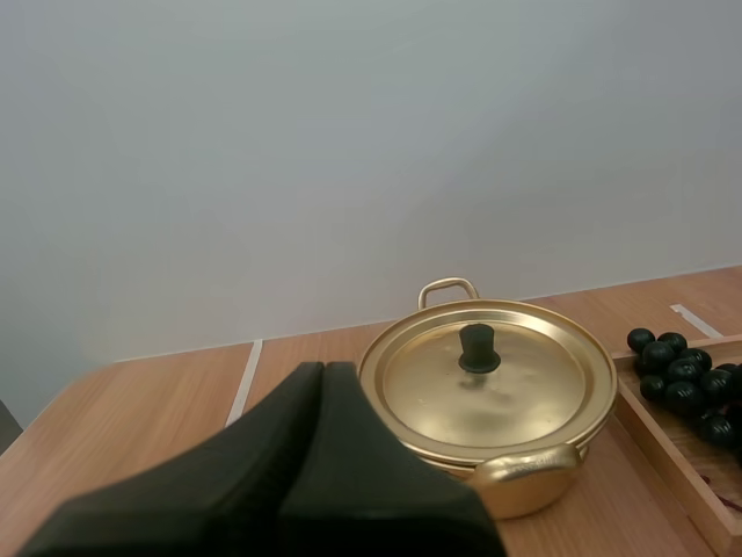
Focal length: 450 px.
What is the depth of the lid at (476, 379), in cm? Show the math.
Actual size ≈ 16.8 cm
Endpoints: (373, 342), (602, 425)
Size in pixels = √((602 - 373)² + (425 - 342)²) = 244 px
Distance from the camera = focal length × actual size / size in pixels = 450 × 16.8 / 244 = 31.0 cm
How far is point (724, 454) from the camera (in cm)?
29.0
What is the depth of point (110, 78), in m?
0.401
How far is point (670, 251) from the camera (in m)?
0.505
